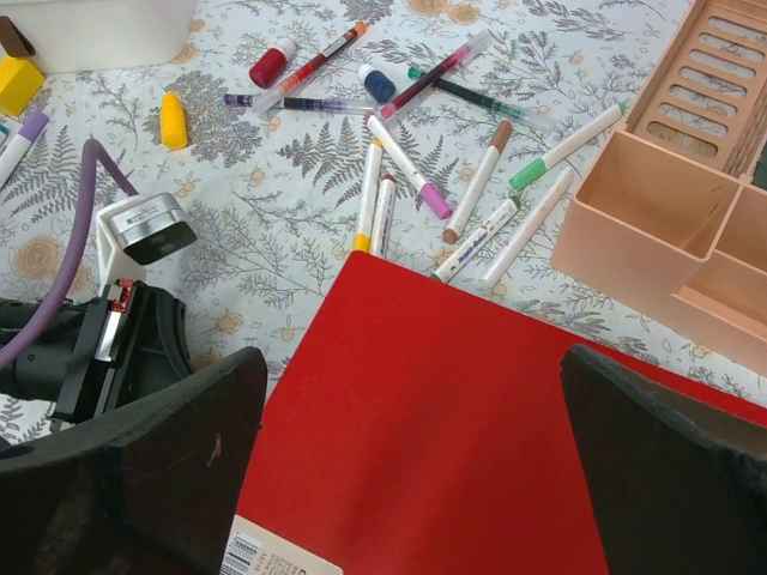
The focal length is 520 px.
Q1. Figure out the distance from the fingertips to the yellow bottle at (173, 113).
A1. 416 mm.

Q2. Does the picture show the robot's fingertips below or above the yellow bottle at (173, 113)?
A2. Below.

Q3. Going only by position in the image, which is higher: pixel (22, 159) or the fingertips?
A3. Pixel (22, 159).

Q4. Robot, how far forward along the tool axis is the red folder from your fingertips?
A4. 33 mm.

